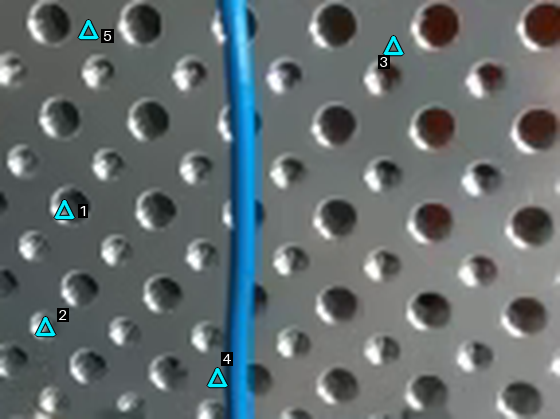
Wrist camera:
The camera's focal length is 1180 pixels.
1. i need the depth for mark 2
27.8 cm
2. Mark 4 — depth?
27.1 cm
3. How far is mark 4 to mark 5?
8.3 cm
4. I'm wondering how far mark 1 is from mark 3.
8.3 cm
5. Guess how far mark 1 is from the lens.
26.7 cm
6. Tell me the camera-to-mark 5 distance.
24.9 cm
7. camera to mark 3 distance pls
23.6 cm
